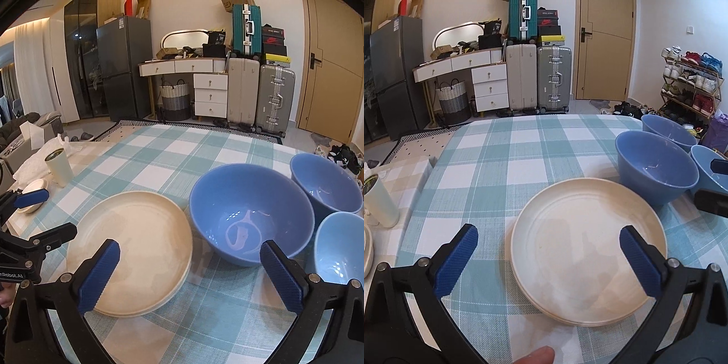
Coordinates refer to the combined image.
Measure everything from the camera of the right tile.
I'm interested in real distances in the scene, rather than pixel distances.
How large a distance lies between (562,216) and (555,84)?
5.544ft

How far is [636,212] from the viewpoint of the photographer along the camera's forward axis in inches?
9.21

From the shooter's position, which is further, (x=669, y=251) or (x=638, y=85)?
(x=638, y=85)

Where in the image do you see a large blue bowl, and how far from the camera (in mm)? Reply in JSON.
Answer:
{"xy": [656, 168], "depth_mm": 305}

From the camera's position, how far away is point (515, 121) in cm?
52.0

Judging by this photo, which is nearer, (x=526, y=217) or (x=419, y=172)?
(x=526, y=217)

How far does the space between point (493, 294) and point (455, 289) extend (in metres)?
0.053

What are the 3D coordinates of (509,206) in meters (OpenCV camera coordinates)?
(-0.058, 0.040, 0.270)

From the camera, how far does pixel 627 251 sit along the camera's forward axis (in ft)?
0.280

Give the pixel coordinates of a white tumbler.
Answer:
[379,201]

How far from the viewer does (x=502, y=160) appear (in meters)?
0.361

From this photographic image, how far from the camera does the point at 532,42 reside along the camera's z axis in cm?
128.3

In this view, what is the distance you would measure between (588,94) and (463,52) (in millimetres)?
1754

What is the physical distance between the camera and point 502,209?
0.266 m

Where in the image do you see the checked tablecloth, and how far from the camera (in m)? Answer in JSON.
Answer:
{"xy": [511, 156], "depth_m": 0.372}

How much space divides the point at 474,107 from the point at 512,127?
4.990 feet

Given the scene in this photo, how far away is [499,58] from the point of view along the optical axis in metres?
1.298

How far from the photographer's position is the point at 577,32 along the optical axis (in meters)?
1.535

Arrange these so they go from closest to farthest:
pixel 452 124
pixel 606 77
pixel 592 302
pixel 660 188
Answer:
pixel 592 302 < pixel 660 188 < pixel 452 124 < pixel 606 77

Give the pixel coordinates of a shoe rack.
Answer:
(689,80)

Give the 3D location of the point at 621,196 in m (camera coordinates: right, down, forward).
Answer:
(0.116, 0.023, 0.248)
